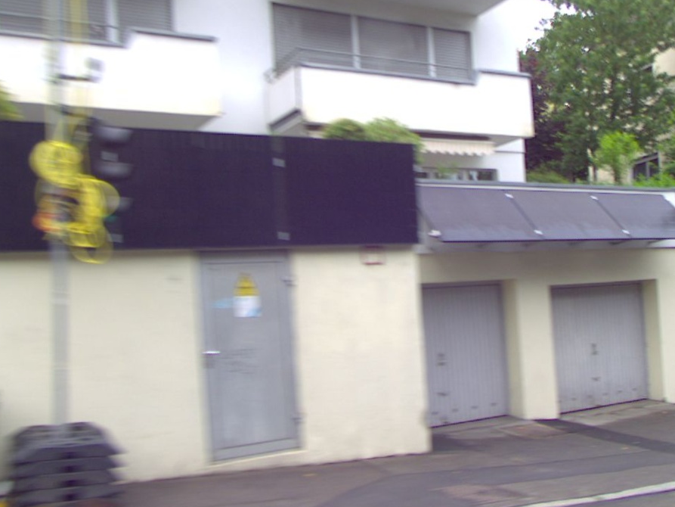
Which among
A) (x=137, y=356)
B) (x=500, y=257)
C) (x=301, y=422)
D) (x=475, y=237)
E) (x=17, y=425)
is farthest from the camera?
(x=500, y=257)

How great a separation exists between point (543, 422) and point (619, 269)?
304 cm

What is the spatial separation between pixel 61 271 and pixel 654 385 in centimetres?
1032

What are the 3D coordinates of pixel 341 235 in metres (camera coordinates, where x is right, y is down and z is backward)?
(0.05, -0.18, -8.24)

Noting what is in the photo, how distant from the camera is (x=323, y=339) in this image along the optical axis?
8.16 meters

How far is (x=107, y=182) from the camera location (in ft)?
21.3

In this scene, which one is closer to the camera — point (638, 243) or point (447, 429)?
point (447, 429)

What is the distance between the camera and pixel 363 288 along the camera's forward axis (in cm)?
847

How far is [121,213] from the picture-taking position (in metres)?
7.13

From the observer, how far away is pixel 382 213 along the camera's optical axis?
854cm

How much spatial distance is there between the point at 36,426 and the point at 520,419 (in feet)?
22.7

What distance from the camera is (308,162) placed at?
26.7 ft

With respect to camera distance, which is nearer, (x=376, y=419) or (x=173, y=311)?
(x=173, y=311)

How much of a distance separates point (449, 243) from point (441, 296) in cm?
80

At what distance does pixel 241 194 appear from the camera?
7.77 m

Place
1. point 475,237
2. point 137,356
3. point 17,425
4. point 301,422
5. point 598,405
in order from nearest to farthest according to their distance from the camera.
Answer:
point 17,425, point 137,356, point 301,422, point 475,237, point 598,405

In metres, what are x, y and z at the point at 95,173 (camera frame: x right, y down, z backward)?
(-2.01, -0.63, -6.35)

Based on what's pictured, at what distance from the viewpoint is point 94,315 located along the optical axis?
23.2ft

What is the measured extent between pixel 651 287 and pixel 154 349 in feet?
29.8

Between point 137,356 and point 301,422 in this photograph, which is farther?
point 301,422

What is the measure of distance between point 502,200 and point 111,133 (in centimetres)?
613

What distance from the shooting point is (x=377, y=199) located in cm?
855

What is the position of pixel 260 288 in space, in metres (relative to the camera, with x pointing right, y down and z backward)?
(-0.82, 0.36, -7.95)
